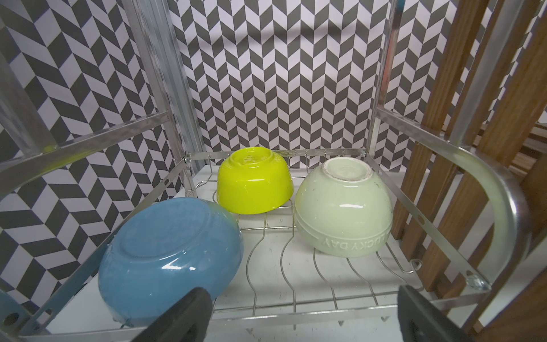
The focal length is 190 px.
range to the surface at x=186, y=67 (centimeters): 39.7
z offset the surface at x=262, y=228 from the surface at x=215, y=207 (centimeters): 8.1
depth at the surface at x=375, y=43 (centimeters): 35.0
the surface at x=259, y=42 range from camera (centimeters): 36.5
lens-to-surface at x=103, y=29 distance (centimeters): 28.0
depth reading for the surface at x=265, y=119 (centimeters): 43.8
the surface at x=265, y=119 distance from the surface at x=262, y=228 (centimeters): 25.0
